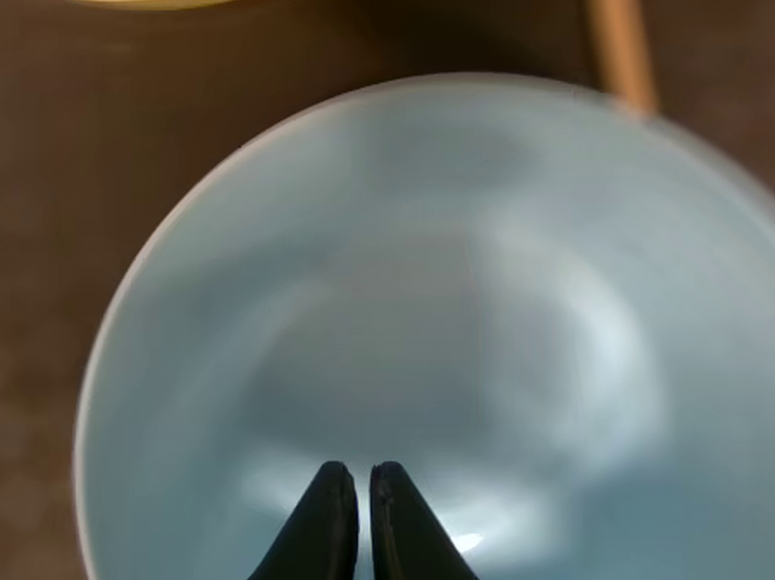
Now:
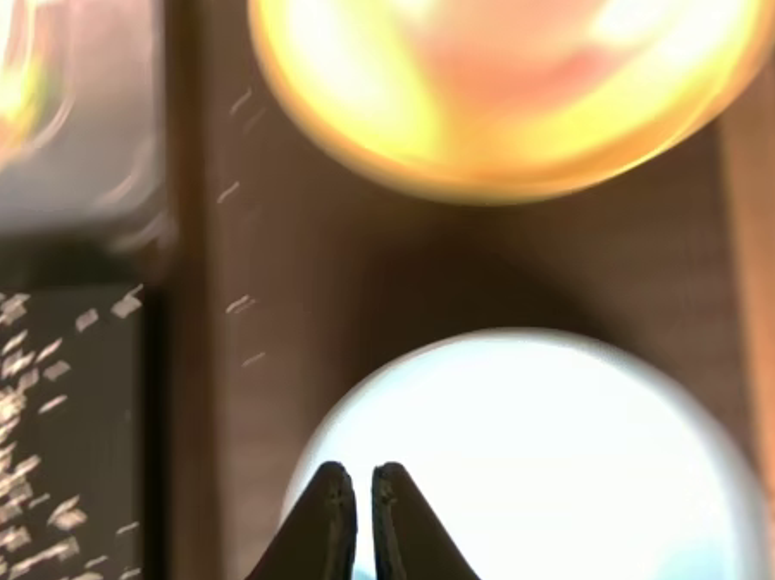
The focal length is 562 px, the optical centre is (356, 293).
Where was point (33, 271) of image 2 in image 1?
out of view
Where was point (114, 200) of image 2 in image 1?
out of view
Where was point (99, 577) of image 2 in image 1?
out of view
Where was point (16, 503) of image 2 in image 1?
out of view
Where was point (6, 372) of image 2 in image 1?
out of view
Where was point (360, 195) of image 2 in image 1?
[26, 39]
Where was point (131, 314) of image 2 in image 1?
out of view
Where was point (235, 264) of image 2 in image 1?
out of view
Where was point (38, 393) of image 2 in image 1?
out of view
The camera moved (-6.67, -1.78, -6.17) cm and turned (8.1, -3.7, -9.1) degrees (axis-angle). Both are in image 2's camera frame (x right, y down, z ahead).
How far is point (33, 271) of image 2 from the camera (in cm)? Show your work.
Match in image 1: out of view, so can't triangulate
Estimated depth ≈ 22.1 cm
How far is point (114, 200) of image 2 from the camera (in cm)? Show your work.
Match in image 1: out of view, so can't triangulate
Estimated depth ≈ 21.5 cm
